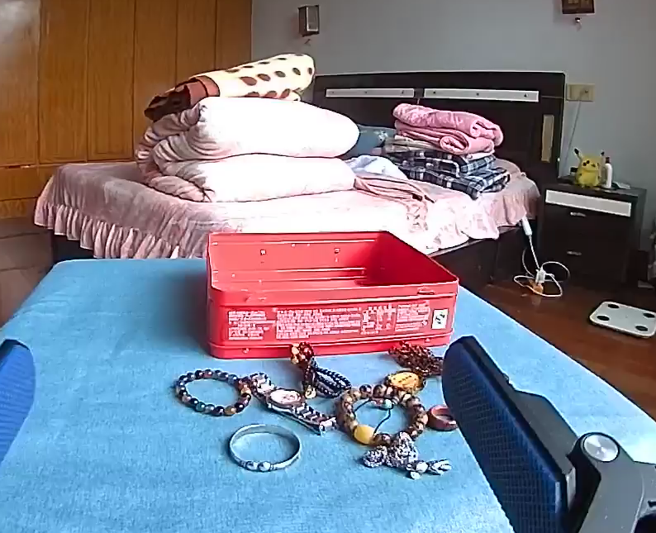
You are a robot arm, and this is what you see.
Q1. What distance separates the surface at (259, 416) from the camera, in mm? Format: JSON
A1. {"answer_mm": 376}

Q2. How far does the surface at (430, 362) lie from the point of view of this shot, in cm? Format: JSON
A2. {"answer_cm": 45.5}

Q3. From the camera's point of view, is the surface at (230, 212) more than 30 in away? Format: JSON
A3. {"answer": true}

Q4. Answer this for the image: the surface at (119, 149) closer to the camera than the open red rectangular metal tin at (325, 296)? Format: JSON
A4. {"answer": false}

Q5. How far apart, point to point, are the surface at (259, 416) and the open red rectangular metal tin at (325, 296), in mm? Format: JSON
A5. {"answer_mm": 133}

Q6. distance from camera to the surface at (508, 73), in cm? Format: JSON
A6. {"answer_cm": 263.2}

